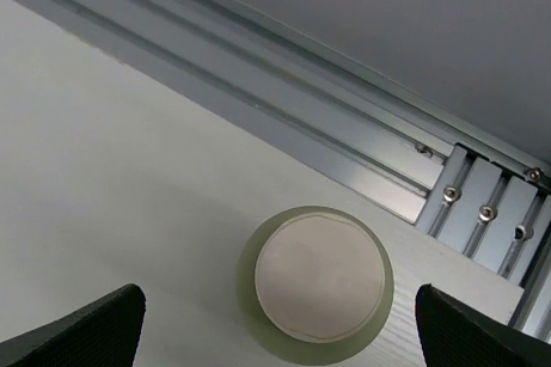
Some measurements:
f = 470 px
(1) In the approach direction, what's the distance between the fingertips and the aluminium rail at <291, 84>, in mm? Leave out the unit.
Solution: 242
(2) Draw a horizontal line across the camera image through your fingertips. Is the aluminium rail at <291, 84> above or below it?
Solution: above
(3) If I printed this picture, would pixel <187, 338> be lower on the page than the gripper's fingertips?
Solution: yes
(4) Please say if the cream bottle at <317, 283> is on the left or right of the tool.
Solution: right
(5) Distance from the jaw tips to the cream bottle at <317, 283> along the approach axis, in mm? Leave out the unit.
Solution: 11
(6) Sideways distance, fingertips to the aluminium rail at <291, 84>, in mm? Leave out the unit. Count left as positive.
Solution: -7
